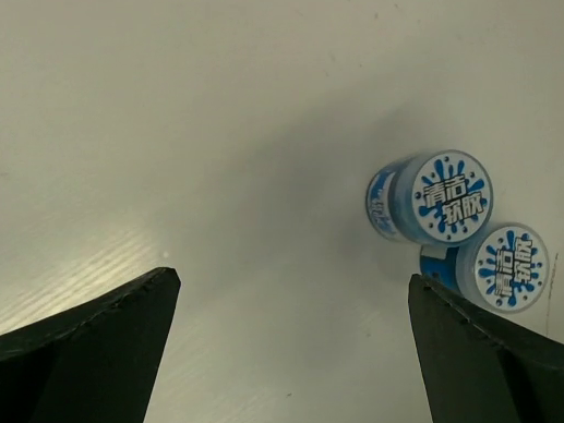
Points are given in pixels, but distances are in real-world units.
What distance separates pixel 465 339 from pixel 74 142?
0.922 feet

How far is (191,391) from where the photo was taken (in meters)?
0.306

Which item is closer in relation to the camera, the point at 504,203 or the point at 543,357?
the point at 543,357

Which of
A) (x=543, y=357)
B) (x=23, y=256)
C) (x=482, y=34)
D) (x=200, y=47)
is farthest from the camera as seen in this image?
(x=482, y=34)

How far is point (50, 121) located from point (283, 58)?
165 mm

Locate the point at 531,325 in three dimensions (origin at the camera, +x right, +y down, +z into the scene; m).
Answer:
(0.222, 0.101, 0.362)

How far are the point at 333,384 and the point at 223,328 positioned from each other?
0.320 ft

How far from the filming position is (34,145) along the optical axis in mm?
291

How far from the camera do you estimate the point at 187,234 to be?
30.8 cm

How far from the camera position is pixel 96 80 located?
299 millimetres

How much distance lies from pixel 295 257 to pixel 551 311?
0.243m

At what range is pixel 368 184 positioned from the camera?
33.4 centimetres

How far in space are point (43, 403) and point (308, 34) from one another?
307 mm

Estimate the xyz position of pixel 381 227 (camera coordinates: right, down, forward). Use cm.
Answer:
(7.5, 1.2, 31.8)

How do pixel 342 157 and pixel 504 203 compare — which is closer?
pixel 342 157

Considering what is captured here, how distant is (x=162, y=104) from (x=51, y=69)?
7.2 centimetres

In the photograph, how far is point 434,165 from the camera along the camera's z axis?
269 mm

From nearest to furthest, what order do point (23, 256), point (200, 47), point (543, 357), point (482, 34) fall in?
point (543, 357), point (23, 256), point (200, 47), point (482, 34)

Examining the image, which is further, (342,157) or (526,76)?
(526,76)

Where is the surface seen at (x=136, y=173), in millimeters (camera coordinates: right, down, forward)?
(-99, -25, 302)

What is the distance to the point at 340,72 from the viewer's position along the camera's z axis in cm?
33.1

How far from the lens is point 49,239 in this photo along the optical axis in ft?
0.955

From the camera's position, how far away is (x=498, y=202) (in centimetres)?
35.5
